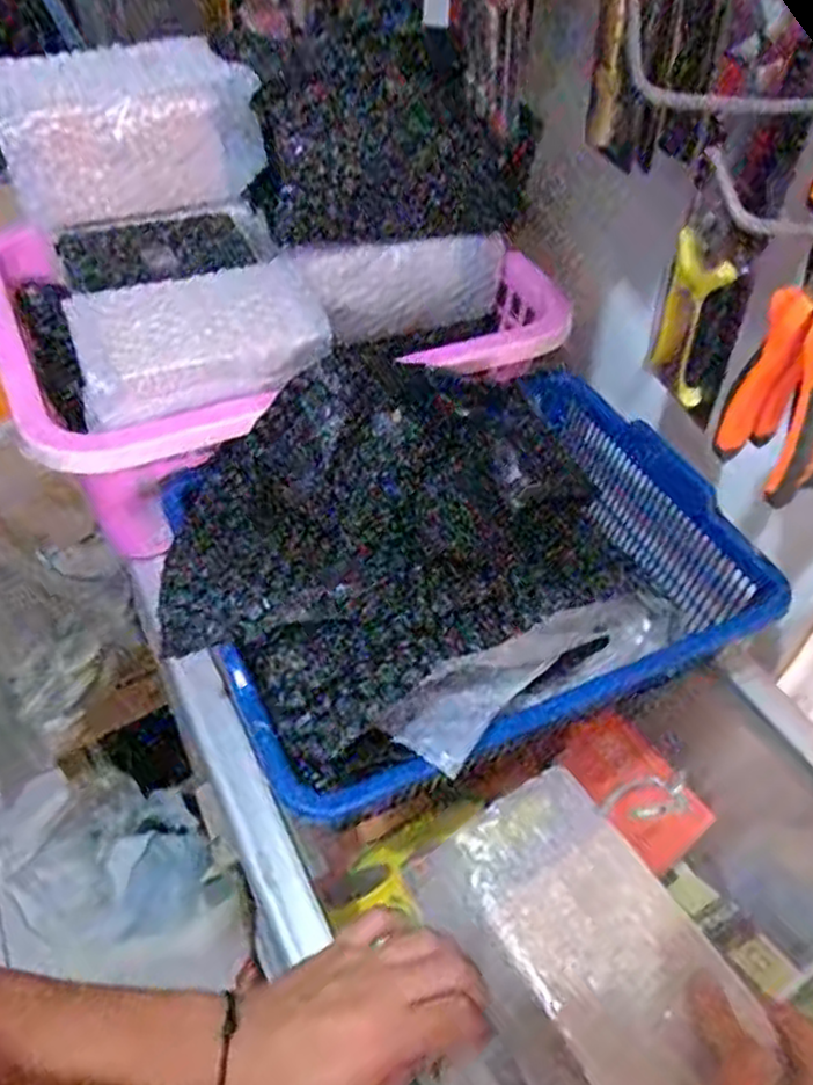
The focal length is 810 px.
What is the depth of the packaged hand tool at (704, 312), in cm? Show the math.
Edges: (725, 218), (679, 405)
Actual span across the view ≈ 11.9 cm
Apparent span = √((725 - 679)² + (405 - 218)²) = 193 px
Depth = focal length × actual span / apparent span = 810 × 11.9 / 193 = 49.9 cm
